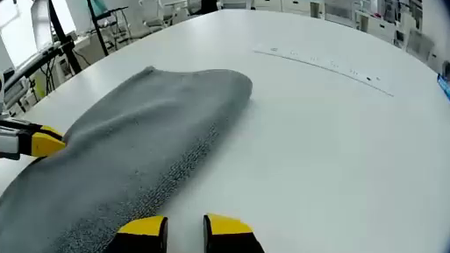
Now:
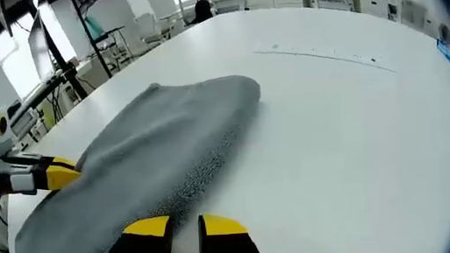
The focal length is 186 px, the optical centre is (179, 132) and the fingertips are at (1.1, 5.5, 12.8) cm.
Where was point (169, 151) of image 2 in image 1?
[161, 132]
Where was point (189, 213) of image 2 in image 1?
[172, 194]
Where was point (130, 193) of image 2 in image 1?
[116, 169]
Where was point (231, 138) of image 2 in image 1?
[219, 129]
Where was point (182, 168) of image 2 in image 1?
[169, 151]
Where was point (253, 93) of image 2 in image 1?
[245, 89]
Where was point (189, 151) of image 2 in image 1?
[177, 136]
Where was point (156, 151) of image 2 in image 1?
[145, 131]
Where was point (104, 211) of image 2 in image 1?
[92, 182]
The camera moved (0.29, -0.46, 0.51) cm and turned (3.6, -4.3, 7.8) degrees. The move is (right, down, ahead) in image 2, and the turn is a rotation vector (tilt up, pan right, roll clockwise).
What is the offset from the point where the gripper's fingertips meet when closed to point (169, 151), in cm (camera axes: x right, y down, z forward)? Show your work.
In image 1: (161, 132)
Lens distortion: small
Without the rotation = (161, 132) rotated by (-3.6, 4.3, -7.8) degrees = (176, 145)
Disparity in x = 176 - 169 = 7 px, too small to triangulate
Depth by eye ≈ 16.2 cm
Right of the camera = (x - centre x) · depth / focal length = (169 - 179) · 16.2 / 186 = -0.9 cm
Down from the camera = (y - centre y) · depth / focal length = (151 - 132) · 16.2 / 186 = 1.7 cm
From the fingertips = (right, down, depth) - fingertips = (-0.9, 1.7, 16.2) - (1.1, 5.5, 12.8) = (-2.0, -3.8, 3.4) cm
If I closed now, would that point be between the fingertips? no
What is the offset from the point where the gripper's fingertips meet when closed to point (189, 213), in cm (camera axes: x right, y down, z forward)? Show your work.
In image 1: (172, 194)
Lens distortion: small
Without the rotation = (172, 194) rotated by (-3.6, 4.3, -7.8) degrees = (195, 207)
Disparity in x = 195 - 189 = 6 px, too small to triangulate
Depth by eye ≈ 13.7 cm
Right of the camera ≈ 0.7 cm
Down from the camera ≈ 6.4 cm
From the fingertips = (right, down, depth) - fingertips = (0.7, 6.4, 13.7) - (1.1, 5.5, 12.8) = (-0.4, 0.9, 0.9) cm
If I closed now, would that point be between the fingertips? maybe
